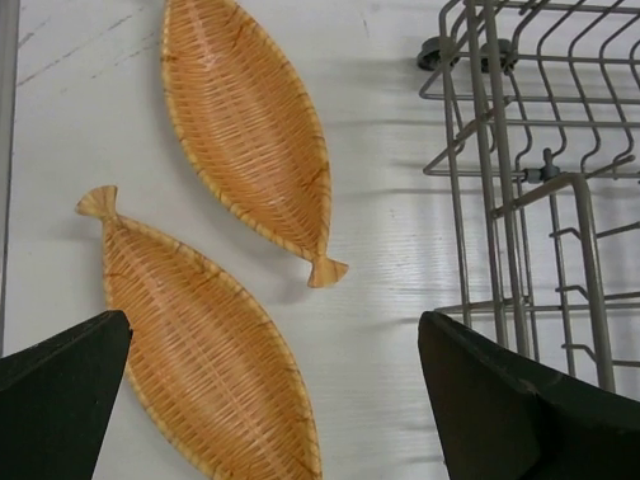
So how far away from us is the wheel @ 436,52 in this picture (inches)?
17.1
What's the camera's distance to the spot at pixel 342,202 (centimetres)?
41.6
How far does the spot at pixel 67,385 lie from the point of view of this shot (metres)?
0.103
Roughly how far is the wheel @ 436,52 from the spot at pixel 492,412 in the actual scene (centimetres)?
39.5
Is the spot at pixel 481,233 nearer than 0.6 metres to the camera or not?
Yes.
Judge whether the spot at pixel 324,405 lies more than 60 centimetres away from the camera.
No.
